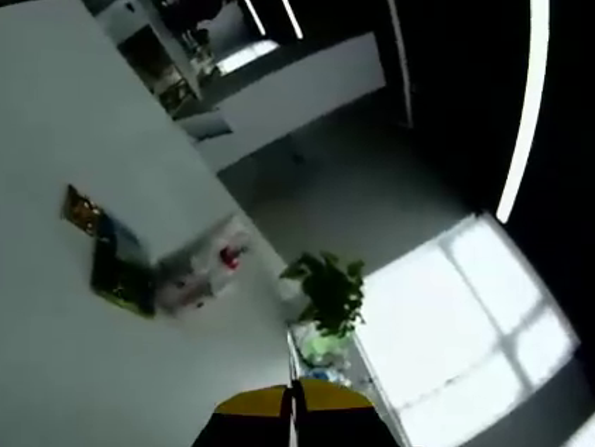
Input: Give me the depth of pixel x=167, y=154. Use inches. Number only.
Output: 31.5
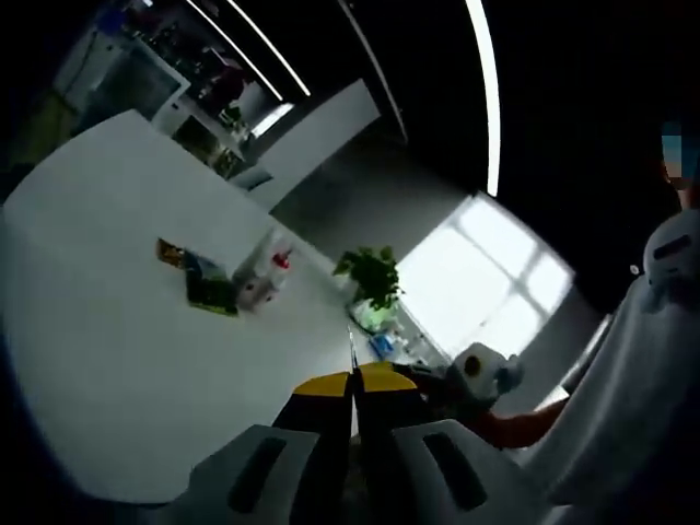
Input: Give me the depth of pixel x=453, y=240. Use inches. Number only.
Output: 104.6
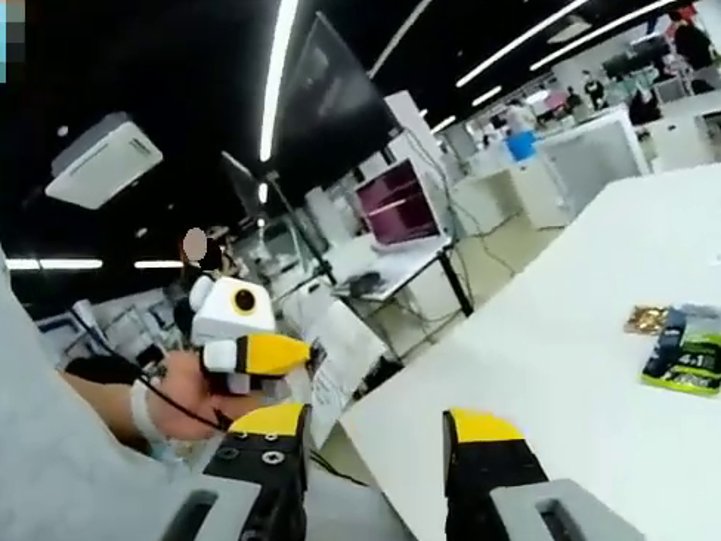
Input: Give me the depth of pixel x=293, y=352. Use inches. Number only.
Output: 7.0
